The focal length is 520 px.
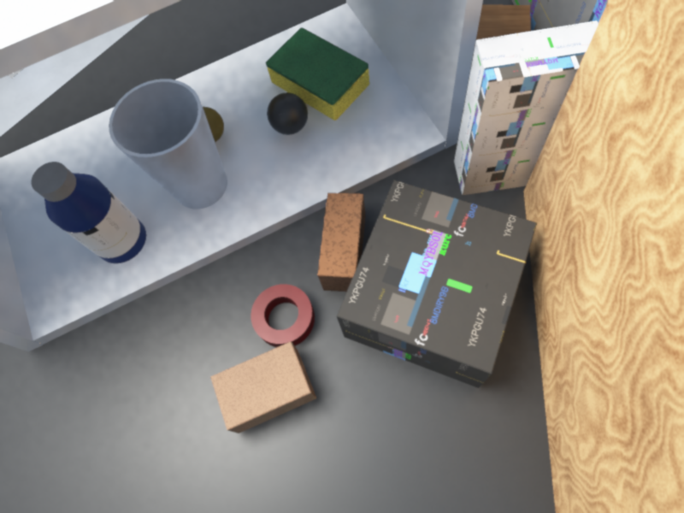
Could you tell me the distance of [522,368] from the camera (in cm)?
45.9

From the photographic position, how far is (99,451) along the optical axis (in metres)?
0.47

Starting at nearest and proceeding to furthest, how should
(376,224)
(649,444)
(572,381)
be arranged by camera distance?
(649,444)
(572,381)
(376,224)

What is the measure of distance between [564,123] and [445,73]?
123 mm

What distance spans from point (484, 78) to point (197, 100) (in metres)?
0.24

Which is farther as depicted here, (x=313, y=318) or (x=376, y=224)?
(x=313, y=318)

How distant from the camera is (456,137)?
0.54 m

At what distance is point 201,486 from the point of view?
44.7 cm

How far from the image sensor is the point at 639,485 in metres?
0.27

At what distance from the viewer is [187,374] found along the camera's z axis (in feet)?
1.59

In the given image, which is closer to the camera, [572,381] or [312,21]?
[572,381]

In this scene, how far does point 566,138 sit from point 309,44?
304 millimetres

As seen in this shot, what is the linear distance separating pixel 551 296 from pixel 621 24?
0.690ft

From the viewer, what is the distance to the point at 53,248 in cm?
53.5

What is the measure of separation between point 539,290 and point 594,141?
16.7cm

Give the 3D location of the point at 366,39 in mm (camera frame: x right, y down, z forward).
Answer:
(28, -250, 604)

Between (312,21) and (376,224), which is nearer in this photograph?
(376,224)

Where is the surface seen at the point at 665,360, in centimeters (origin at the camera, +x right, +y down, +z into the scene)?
(15.2, 4.9, 24.6)

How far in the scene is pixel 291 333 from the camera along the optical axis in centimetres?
47.2

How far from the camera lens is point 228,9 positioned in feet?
2.18

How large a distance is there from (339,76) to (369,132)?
0.215 feet

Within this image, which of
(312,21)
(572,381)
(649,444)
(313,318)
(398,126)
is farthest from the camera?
(312,21)

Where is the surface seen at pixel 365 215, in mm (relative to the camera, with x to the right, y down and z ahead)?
(24, -41, 532)
